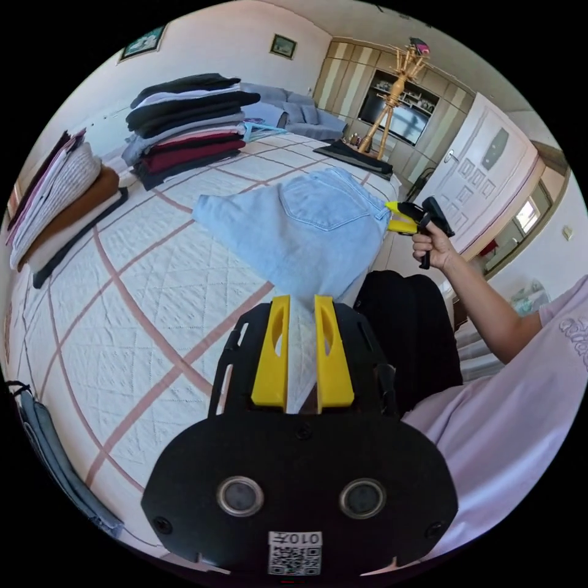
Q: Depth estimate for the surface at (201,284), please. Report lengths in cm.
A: 26.6 centimeters
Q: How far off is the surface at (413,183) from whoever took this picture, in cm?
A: 303.5 centimeters
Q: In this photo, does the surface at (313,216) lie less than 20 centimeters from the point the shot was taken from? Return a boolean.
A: False
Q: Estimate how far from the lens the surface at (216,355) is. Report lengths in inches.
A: 8.7 inches
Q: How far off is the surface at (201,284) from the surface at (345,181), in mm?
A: 503 millimeters
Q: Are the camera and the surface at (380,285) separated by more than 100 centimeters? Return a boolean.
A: False
